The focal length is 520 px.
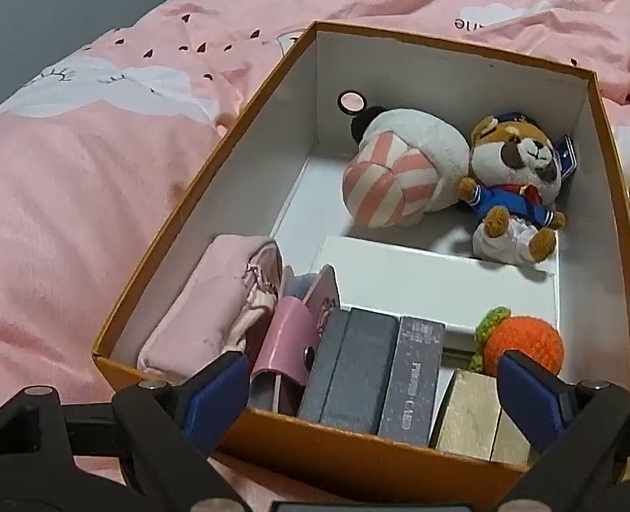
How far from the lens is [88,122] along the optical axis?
330mm

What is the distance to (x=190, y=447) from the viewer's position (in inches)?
3.16

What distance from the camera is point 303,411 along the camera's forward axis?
0.216 metres

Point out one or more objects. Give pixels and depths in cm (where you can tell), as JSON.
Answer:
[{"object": "orange crochet fruit", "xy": [525, 349]}, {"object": "blue sailor outfit", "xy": [515, 194], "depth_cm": 33.3}, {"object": "orange cardboard box", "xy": [617, 188], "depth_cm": 24.8}, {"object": "flat white case", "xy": [441, 279], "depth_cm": 32.1}, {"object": "pink pouch", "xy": [287, 342], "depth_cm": 23.4}]

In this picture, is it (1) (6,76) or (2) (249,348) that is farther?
(1) (6,76)

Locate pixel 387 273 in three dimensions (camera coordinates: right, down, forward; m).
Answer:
(0.046, 0.011, 0.331)

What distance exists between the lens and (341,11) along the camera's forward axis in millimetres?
614

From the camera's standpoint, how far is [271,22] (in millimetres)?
608

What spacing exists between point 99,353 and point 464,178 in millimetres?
266

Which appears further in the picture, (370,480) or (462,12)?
(462,12)

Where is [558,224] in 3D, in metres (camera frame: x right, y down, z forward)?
(0.174, -0.022, 0.346)

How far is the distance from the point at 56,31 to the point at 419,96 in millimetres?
1560

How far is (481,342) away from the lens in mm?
262

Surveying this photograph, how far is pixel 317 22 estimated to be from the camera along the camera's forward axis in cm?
37.0

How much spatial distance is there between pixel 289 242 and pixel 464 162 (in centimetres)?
13.8

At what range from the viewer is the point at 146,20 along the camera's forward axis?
0.627 metres

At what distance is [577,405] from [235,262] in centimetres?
19.0

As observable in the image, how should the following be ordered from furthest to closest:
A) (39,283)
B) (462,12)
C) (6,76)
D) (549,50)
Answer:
(6,76)
(462,12)
(549,50)
(39,283)
